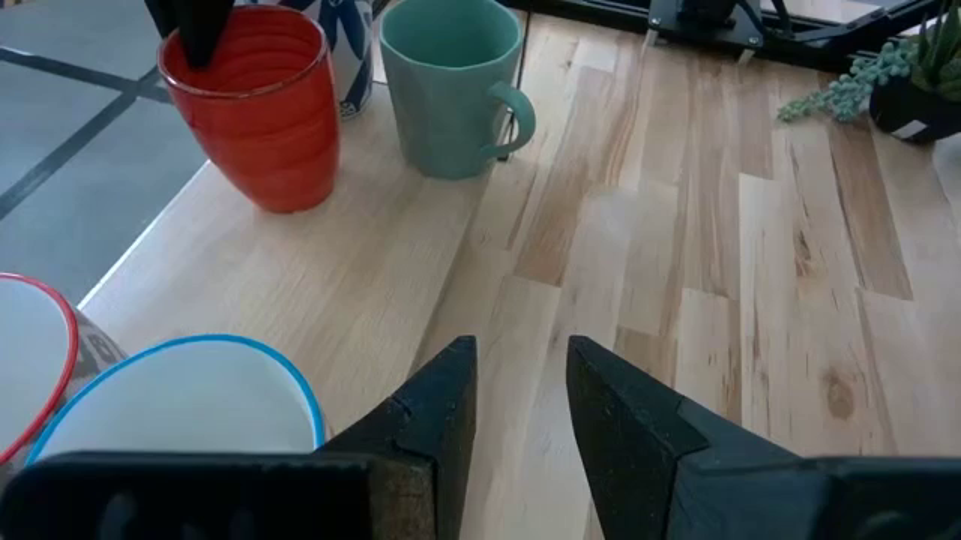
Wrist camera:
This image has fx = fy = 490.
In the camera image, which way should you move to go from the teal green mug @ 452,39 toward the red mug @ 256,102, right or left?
left
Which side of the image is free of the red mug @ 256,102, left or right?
right
